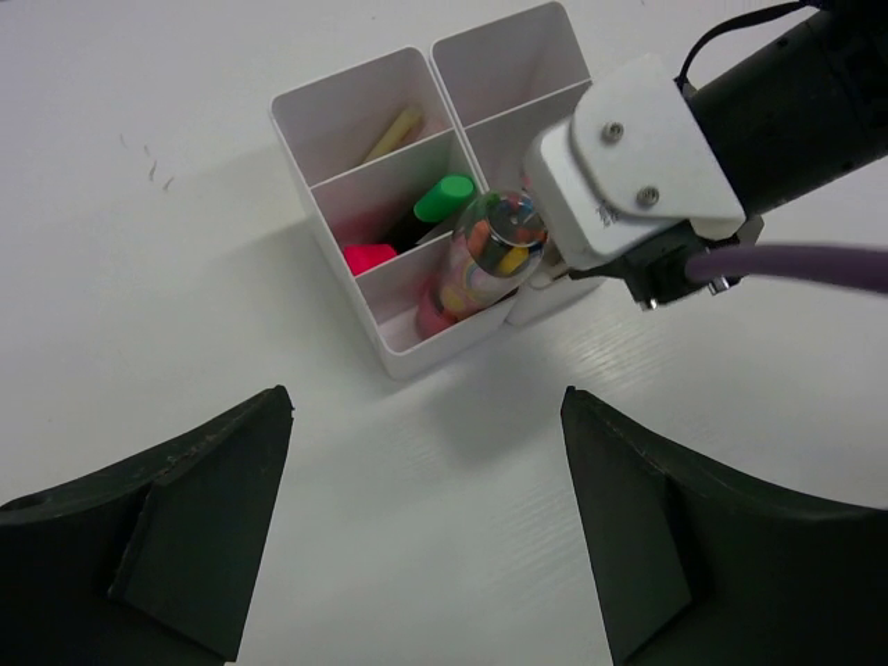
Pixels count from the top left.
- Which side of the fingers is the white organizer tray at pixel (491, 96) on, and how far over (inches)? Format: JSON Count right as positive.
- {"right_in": 1.5}
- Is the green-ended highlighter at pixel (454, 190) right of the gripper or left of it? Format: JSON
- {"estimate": "right"}
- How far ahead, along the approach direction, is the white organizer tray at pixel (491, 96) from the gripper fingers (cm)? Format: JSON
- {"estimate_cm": 28.9}
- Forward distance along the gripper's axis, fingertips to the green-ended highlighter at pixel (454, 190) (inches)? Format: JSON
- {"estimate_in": 7.3}
